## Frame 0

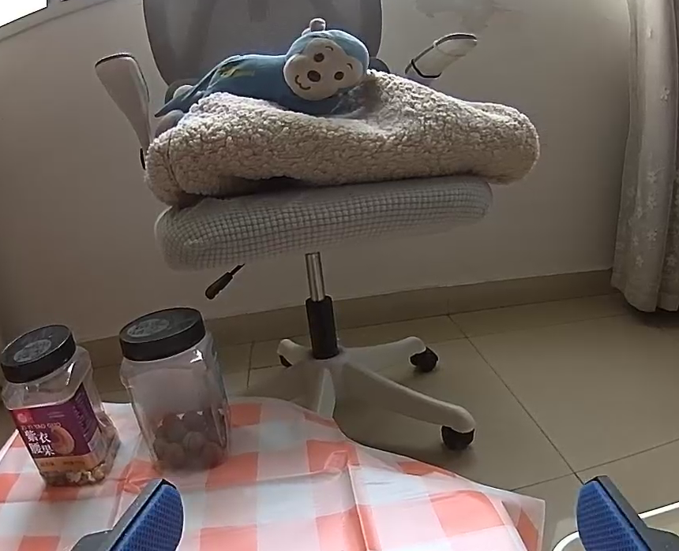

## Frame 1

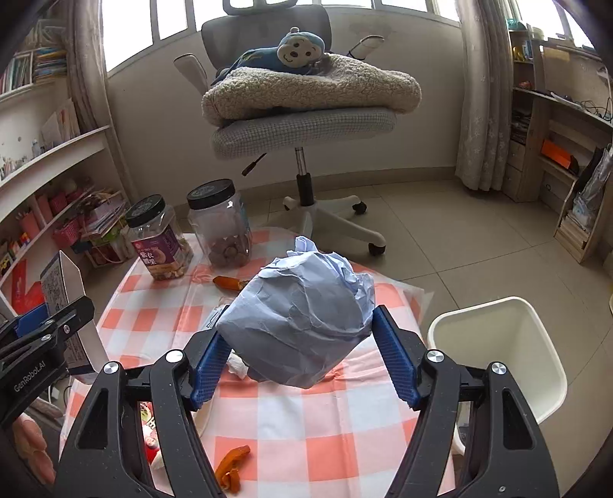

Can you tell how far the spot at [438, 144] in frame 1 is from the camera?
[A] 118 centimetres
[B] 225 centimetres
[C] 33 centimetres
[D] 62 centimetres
A
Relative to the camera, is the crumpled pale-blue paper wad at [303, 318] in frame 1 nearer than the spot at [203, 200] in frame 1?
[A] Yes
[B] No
A
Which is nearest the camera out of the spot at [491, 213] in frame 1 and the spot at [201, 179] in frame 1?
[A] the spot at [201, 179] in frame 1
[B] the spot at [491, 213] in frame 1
B
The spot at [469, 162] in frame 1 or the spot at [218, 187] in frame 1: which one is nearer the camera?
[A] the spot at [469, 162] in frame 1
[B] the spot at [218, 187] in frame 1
B
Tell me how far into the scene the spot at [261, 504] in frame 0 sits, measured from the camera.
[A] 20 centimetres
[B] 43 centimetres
B
